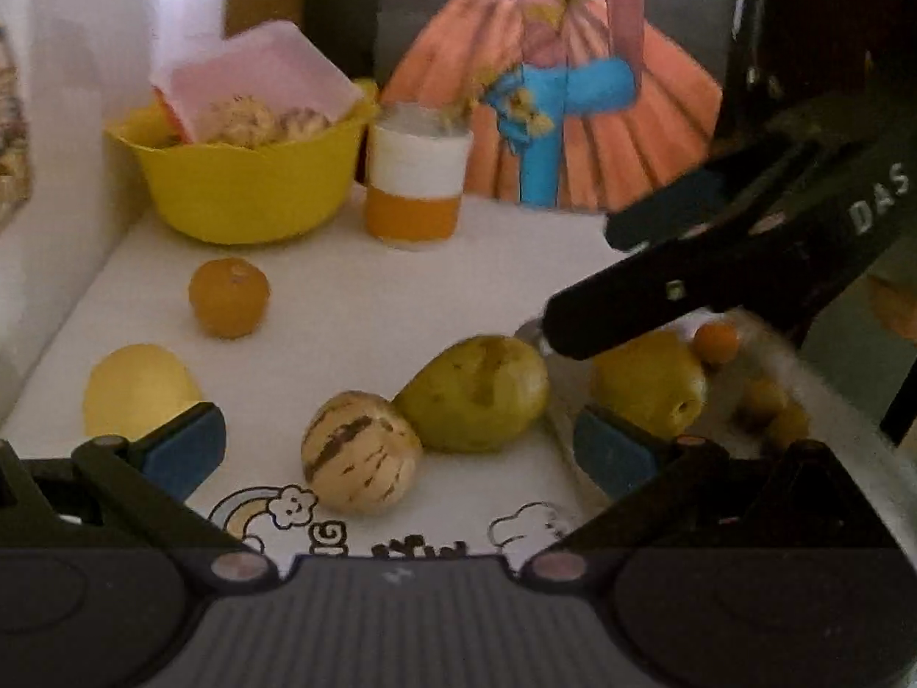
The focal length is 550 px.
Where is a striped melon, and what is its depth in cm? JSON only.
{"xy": [360, 454], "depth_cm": 18.6}
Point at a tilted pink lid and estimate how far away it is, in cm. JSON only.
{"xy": [256, 75], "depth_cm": 38.4}
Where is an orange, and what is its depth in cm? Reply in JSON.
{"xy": [228, 297], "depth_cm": 29.1}
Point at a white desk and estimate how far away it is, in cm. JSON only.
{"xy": [395, 296], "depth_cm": 36.9}
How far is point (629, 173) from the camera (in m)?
0.831
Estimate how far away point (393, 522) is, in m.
0.203
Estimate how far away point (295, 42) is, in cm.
42.4
